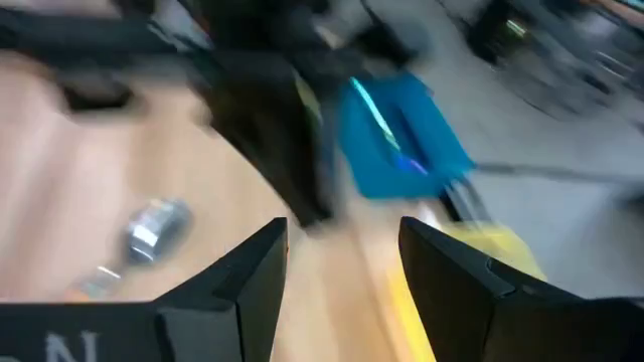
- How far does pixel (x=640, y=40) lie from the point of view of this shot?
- Around 102.7 in.
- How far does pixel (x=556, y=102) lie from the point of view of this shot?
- Around 117.6 in.
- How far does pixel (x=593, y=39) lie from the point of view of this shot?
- Around 101.3 in.
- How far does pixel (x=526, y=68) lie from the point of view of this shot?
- Around 125.7 in.
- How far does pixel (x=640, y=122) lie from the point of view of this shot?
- Around 126.4 in.
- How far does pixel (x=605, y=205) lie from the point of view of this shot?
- Around 83.0 in.
